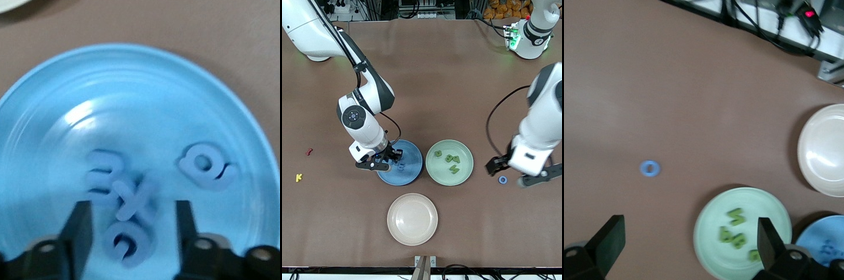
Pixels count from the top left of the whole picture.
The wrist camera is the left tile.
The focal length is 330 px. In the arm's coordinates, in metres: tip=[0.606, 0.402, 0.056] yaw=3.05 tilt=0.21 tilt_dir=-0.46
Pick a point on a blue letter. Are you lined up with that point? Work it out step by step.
Blue letter: pixel (134, 198)
Spot straight below the gripper: (150, 188)
Error right in the image ≈ -0.009 m
Error up in the image ≈ -0.007 m
Image right, in the arm's axes = (cos(yaw), sin(yaw)) = (cos(3.05), sin(3.05)) = (-0.996, 0.091)
Image up, in the arm's axes = (-sin(yaw), cos(yaw)) = (-0.091, -0.996)
Move = error right · image right + error up · image up = -0.009 · (-0.996, 0.091) + (-0.007) · (-0.091, -0.996) = (0.010, 0.006) m
Target = tip + move = (0.606, 0.402) + (0.010, 0.006) = (0.616, 0.408) m
Length of the move = √(0.010² + 0.006²) = 0.012 m
Lined up (within 0.02 m)? 0.012 < 0.02, so yes
